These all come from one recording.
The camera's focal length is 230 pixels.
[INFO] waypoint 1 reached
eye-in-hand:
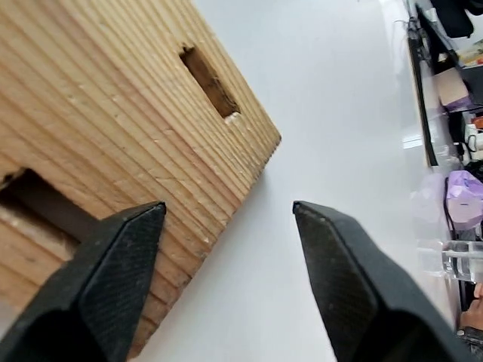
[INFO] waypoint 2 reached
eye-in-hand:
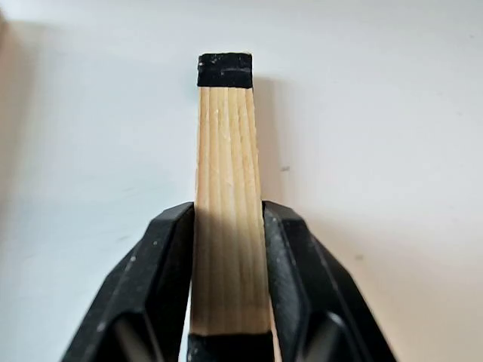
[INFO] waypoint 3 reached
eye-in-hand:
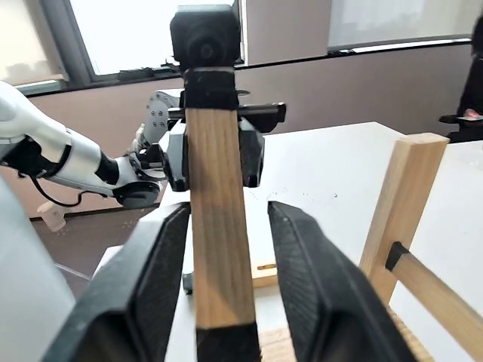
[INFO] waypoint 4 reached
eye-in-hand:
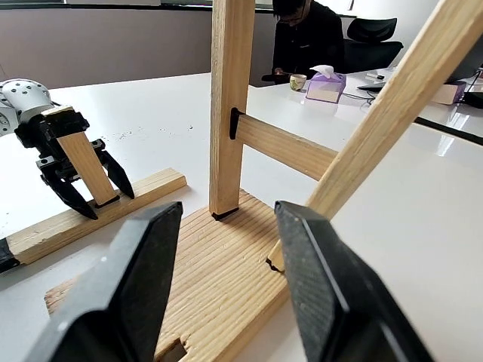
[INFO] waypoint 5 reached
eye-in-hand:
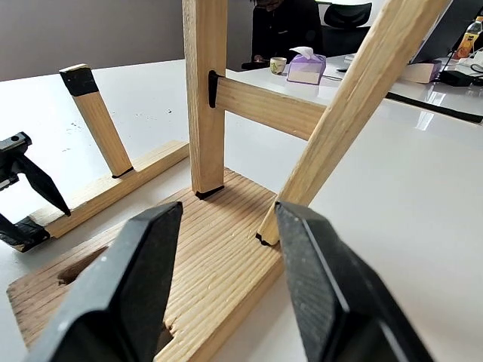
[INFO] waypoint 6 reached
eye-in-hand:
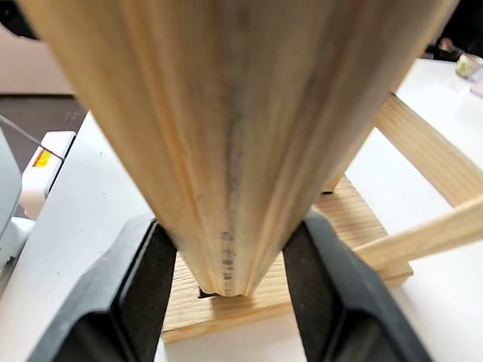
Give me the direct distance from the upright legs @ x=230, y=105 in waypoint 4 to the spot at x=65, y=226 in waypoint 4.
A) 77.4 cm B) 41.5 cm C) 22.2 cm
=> C
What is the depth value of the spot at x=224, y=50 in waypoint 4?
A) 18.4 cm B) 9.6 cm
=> A
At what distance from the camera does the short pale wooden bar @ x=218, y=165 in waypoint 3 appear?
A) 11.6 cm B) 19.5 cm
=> A
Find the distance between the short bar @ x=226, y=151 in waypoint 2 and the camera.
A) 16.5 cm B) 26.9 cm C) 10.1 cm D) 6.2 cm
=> C
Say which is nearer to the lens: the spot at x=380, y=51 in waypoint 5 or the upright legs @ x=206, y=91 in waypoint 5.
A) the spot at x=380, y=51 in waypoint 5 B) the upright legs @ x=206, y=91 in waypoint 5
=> A
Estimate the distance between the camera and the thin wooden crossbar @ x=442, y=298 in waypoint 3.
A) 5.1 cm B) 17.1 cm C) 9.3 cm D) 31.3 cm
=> B
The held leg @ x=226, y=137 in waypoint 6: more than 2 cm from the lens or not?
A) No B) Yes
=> B
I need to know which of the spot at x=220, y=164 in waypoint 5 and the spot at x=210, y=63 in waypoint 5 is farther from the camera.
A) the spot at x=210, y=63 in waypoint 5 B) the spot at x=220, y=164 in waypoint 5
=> B
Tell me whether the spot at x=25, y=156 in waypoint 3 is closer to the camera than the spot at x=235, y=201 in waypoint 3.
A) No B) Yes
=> A
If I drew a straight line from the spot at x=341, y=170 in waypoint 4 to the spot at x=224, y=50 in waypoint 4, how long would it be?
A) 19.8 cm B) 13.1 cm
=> B
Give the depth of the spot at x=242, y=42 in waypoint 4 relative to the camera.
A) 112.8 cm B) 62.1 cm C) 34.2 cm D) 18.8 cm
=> D
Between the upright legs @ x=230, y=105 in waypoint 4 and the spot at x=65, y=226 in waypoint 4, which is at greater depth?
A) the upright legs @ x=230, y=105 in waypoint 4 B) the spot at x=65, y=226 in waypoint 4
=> B
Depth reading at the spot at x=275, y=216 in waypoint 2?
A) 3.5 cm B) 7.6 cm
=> B
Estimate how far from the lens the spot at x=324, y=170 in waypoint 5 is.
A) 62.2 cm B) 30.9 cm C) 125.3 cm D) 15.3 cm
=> D
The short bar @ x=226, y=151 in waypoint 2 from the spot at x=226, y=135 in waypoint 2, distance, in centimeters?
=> 0.8 cm
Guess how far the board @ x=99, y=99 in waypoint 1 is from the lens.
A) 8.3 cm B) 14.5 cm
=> A
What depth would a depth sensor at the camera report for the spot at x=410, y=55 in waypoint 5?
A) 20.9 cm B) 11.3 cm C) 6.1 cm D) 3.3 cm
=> B
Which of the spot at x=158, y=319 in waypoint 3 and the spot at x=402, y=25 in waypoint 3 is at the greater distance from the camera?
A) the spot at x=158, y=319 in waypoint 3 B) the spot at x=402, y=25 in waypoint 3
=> B
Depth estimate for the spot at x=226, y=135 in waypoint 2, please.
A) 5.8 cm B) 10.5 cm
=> B
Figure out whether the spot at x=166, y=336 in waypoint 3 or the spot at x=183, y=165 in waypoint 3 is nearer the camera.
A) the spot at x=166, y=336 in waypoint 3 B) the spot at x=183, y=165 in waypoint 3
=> A
